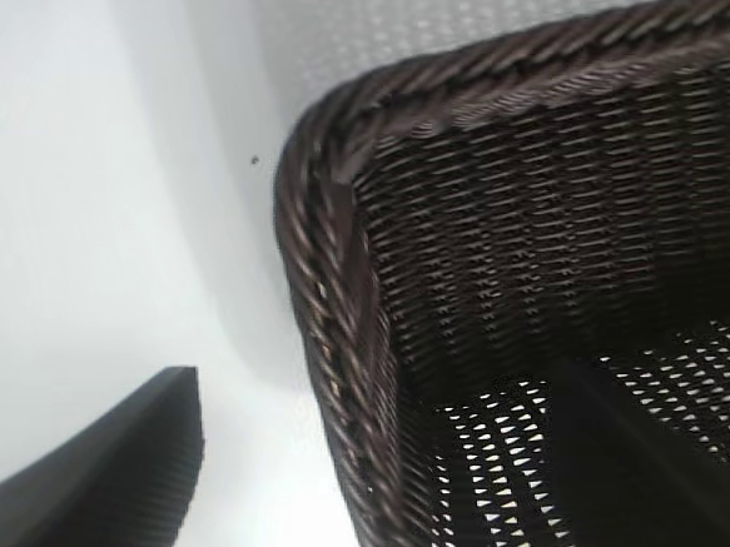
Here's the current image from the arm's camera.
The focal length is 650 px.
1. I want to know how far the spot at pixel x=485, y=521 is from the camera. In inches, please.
Close to 9.8in.
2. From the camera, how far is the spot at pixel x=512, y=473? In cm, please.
It's 26.6cm away.
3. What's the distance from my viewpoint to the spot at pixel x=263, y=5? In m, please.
Maybe 0.251m.
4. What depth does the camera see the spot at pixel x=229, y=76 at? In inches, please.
Depth: 10.1in.
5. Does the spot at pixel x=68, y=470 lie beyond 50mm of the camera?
yep
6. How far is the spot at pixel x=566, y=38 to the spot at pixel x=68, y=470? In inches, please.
Approximately 6.1in.
